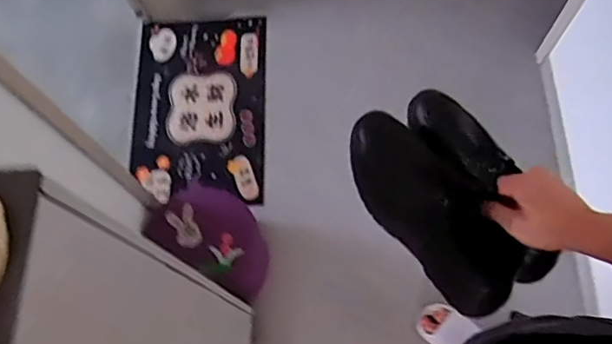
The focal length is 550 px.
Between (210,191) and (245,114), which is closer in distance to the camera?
(210,191)

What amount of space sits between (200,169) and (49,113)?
771 mm

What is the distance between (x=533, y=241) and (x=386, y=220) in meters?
0.169

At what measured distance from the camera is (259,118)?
1.851 metres

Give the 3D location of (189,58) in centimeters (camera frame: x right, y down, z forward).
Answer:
(-39.9, -38.8, 190.7)

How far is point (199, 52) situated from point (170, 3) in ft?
0.680

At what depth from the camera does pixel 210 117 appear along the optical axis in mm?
1812

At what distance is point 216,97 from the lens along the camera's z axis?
1.824m

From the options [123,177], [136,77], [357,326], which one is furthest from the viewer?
[136,77]

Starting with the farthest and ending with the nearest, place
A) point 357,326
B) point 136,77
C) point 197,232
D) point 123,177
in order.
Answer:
point 136,77
point 357,326
point 197,232
point 123,177

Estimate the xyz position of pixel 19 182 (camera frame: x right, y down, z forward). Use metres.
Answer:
(-0.242, 0.009, 0.473)

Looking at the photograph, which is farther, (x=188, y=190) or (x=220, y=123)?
(x=220, y=123)

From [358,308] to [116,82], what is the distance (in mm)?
1158

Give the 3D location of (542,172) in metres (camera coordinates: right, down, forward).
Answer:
(0.263, 0.000, 0.598)

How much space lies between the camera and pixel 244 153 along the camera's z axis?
1.775 metres

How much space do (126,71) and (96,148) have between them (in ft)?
2.911

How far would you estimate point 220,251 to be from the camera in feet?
4.532

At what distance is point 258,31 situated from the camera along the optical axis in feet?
6.313

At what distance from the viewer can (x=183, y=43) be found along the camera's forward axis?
6.295 ft

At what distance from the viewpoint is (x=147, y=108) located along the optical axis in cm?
189.3

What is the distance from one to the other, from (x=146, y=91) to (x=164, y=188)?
0.401 meters

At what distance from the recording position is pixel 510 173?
2.063 feet
